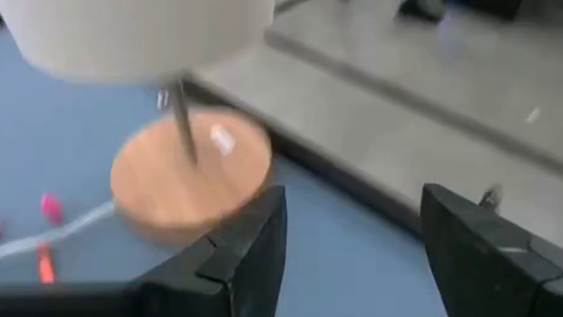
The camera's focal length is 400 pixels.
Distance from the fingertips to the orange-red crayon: 312 mm.
